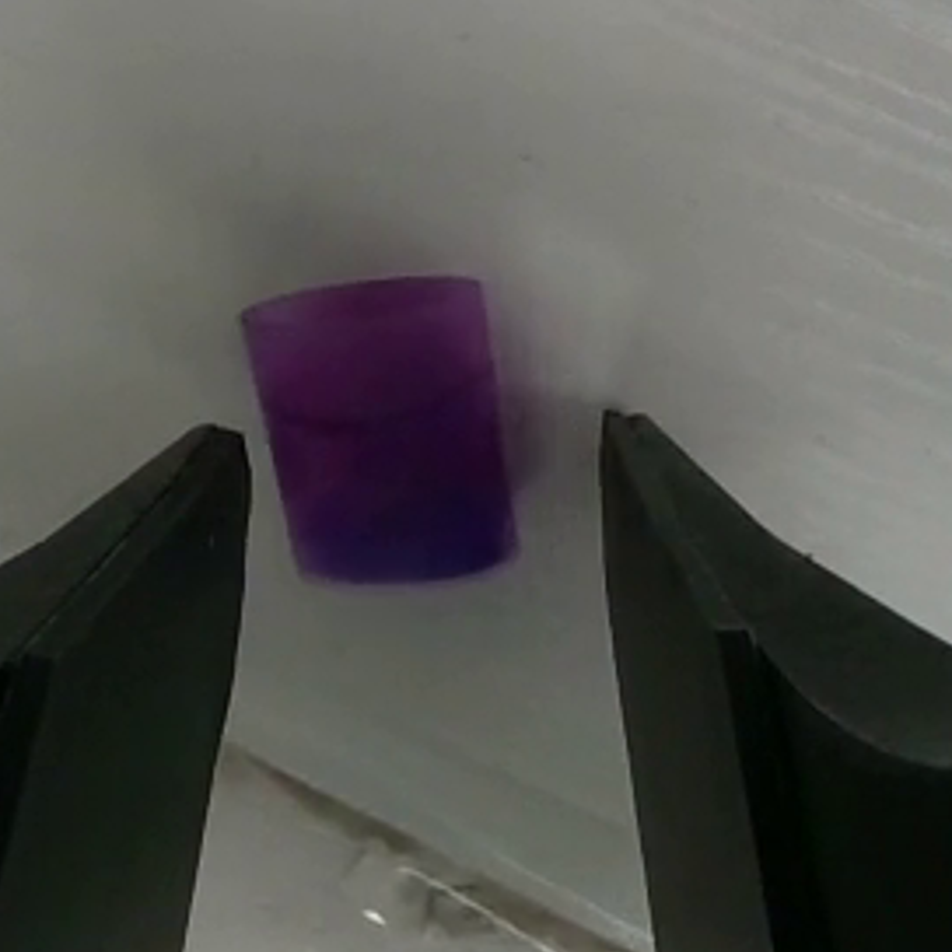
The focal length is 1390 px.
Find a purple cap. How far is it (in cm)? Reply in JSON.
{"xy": [376, 369], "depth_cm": 13.8}
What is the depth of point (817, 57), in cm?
13.6
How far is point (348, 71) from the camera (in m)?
0.148
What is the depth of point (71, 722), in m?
0.087
